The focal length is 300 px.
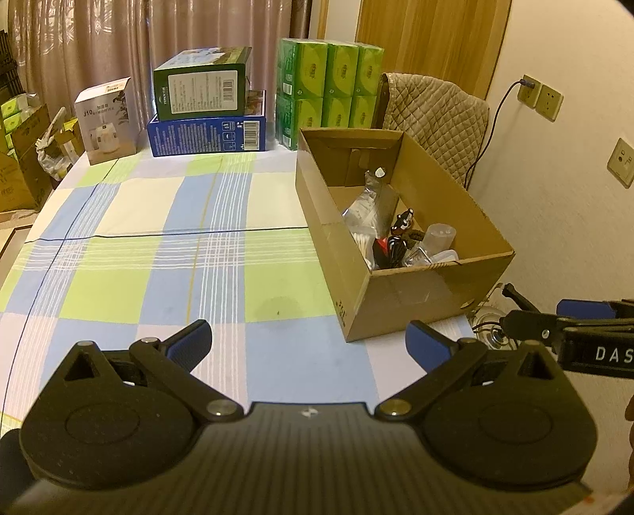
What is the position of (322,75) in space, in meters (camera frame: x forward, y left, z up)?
(0.577, -0.030, 0.391)

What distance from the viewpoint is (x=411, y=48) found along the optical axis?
0.668 m

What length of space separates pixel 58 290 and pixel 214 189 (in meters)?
0.352

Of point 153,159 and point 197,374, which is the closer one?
point 197,374

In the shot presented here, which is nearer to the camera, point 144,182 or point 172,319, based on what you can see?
point 172,319

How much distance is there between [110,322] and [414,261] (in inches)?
16.47

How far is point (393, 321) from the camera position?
33.9 centimetres

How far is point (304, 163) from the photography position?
0.471 metres

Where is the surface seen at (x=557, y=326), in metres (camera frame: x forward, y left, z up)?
(0.146, -0.172, -0.052)

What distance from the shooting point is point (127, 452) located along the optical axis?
40 millimetres

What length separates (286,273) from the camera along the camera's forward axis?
16.83 inches

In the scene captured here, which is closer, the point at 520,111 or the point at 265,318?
the point at 265,318

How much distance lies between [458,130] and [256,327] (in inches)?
34.17

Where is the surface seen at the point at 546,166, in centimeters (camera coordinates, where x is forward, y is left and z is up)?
(61.3, -67.3, 24.0)

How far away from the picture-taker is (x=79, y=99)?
464mm

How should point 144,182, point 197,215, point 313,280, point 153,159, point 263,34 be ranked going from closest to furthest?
point 313,280 < point 197,215 < point 144,182 < point 153,159 < point 263,34

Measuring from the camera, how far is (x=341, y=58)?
0.562m

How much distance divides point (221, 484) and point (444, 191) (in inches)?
19.00

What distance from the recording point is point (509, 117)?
2.351ft

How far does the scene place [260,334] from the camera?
0.353 metres

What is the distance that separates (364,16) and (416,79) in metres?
0.236

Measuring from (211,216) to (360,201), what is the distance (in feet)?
0.840

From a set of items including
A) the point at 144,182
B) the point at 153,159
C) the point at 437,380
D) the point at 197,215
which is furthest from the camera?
the point at 153,159
